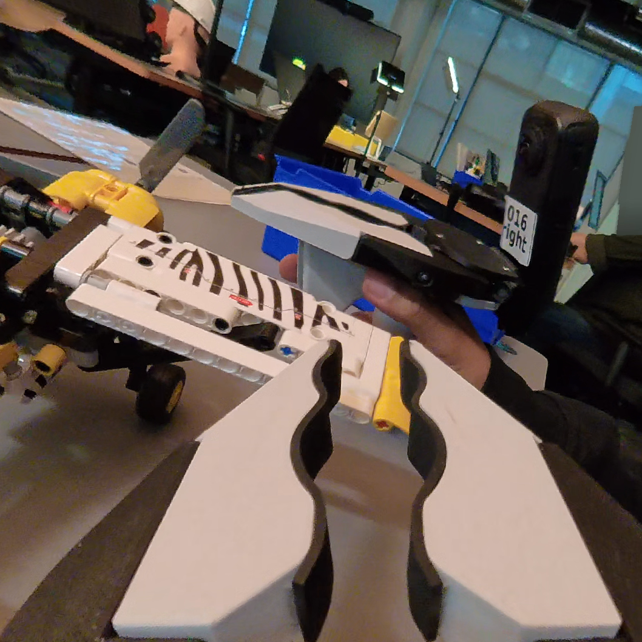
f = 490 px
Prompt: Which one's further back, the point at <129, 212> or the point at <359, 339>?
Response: The point at <129, 212>.

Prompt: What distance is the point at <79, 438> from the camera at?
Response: 22.7 centimetres.

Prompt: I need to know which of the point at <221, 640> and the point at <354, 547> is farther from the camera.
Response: The point at <354, 547>.

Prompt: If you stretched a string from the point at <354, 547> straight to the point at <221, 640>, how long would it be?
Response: 17.6 centimetres.

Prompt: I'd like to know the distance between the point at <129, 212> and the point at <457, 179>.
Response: 255.7 centimetres.

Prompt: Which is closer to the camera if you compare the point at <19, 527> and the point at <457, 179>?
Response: The point at <19, 527>.

